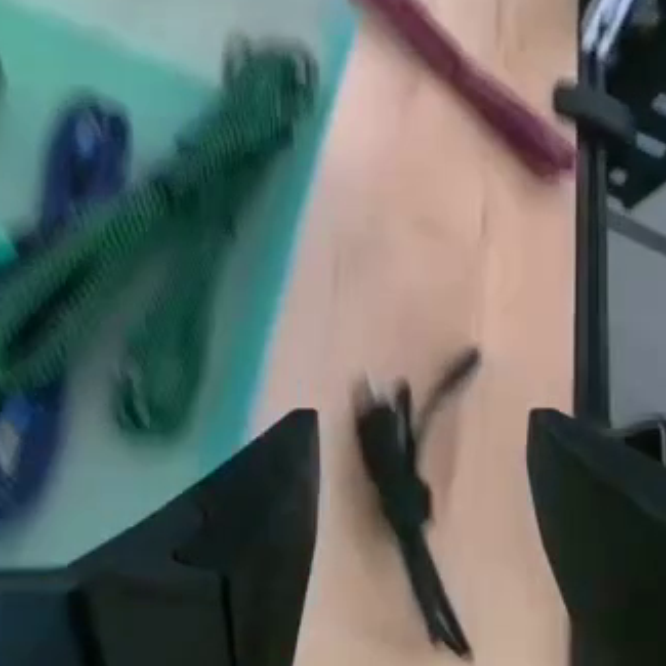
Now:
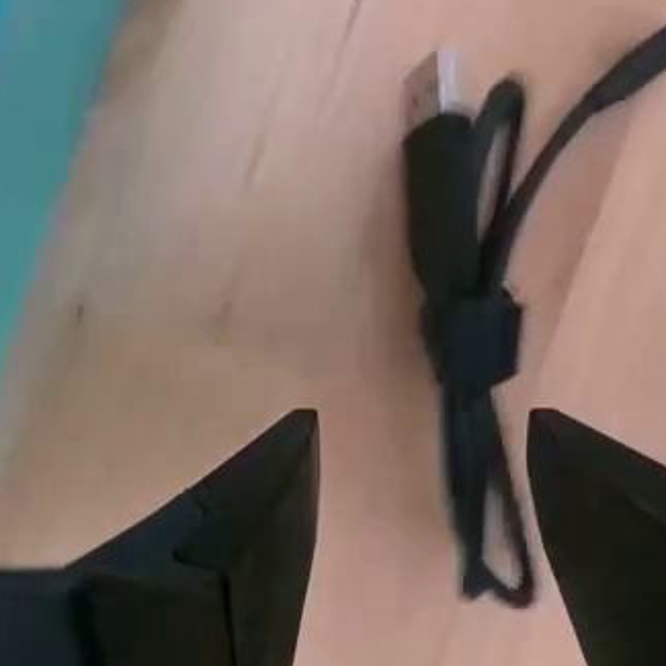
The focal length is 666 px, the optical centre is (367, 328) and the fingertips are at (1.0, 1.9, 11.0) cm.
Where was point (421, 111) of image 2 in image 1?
[365, 406]
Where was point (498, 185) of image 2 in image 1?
[406, 428]
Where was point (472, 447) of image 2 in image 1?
[417, 561]
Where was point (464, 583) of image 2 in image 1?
[430, 634]
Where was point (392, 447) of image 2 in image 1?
[369, 578]
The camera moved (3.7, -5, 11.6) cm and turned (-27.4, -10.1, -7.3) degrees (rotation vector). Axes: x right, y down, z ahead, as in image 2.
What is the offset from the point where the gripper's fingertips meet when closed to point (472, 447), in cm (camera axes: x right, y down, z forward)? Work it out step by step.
Same point in image 1: (417, 561)
Lens distortion: small
Without the rotation = (417, 561) rotated by (27.4, 10.1, 7.3) degrees = (525, 247)
Shift in y = 247 - 447 = -200 px
Pixels from centre = 247 - 328 = -81 px
Depth = (focal length * move down - pixels from centre * move ahead) / shift = (666 * (-5) - (-81) * 11.6) / (-200) = (-3330 - (-939.6)) / (-200) = -2390.4 / (-200) = 12.0 cm
Right of the camera = (x - centre x) * depth / focal length = (472 - 367) * 12.0 / 666 = 1.9 cm
Down from the camera = (y - centre y) * depth / focal length = (447 - 328) * 12.0 / 666 = 2.1 cm
Offset = (right, down, depth) - fingertips = (1.9, 2.1, 12.0) - (1.0, 1.9, 11.0) = (0.9, 0.2, 1.0) cm
If I closed now, would that point be between the fingertips? maybe
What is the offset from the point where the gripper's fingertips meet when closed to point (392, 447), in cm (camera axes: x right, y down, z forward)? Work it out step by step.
Same point in image 1: (369, 578)
Lens distortion: small
Without the rotation = (369, 578) rotated by (27.4, 10.1, 7.3) degrees = (476, 255)
Shift in y = 255 - 447 = -192 px
Pixels from centre = 255 - 328 = -73 px
Depth = (focal length * move down - pixels from centre * move ahead) / shift = (666 * (-5) - (-73) * 11.6) / (-192) = (-3330 - (-846.8)) / (-192) = -2483.2 / (-192) = 12.9 cm
Right of the camera = (x - centre x) * depth / focal length = (392 - 367) * 12.9 / 666 = 0.5 cm
Down from the camera = (y - centre y) * depth / focal length = (447 - 328) * 12.9 / 666 = 2.3 cm
Offset = (right, down, depth) - fingertips = (0.5, 2.3, 12.9) - (1.0, 1.9, 11.0) = (-0.5, 0.4, 1.9) cm
If I closed now, would that point be between the fingertips? no
